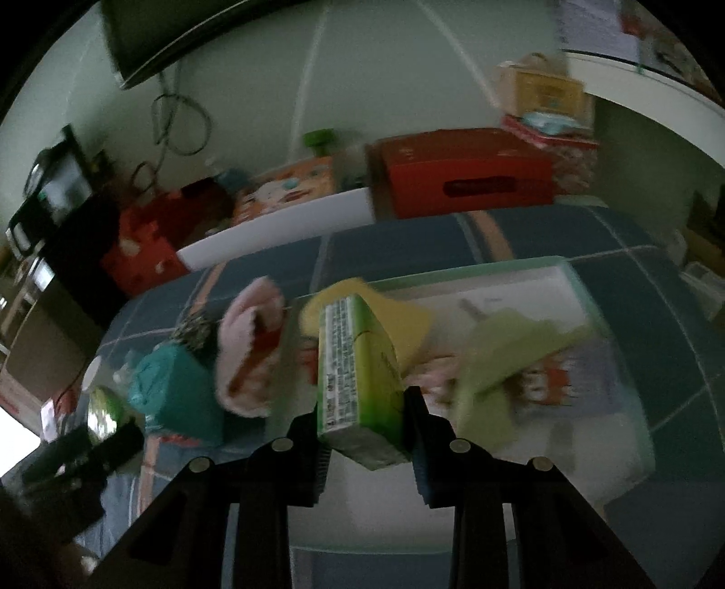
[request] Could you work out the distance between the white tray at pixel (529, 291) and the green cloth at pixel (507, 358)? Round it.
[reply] approximately 12 centimeters
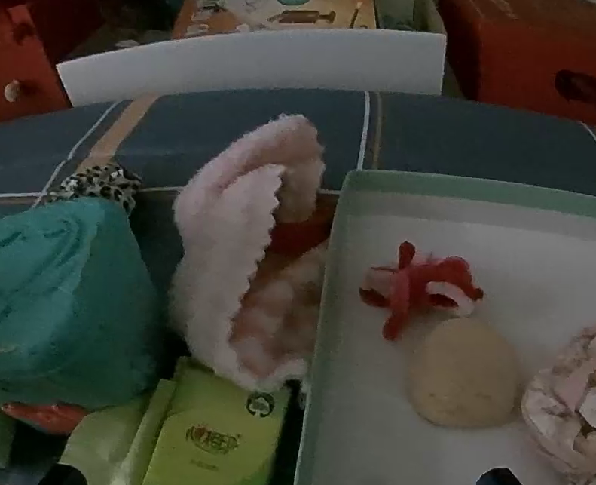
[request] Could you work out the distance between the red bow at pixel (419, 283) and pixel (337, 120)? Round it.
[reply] approximately 19 centimeters
